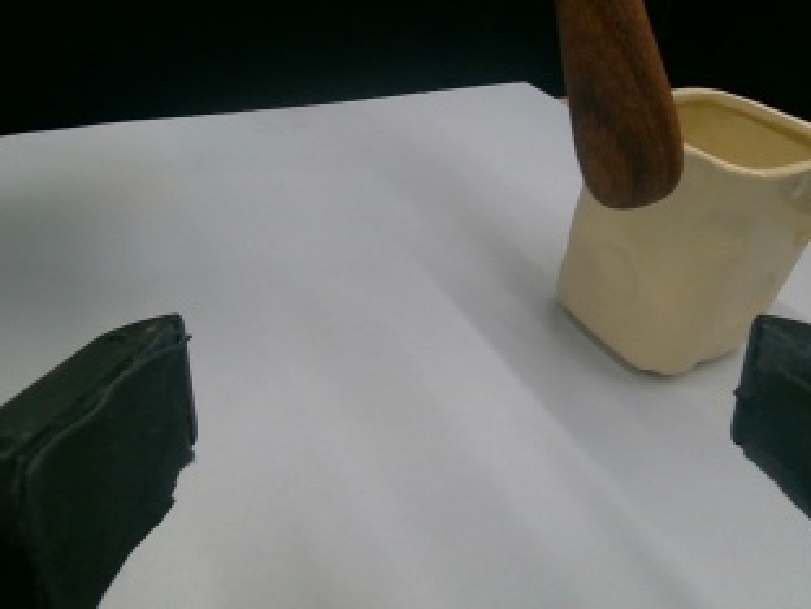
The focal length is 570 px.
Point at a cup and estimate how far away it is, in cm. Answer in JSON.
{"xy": [677, 264], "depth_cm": 22.8}
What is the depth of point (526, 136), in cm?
49.3
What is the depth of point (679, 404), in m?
0.26
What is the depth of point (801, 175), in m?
0.21
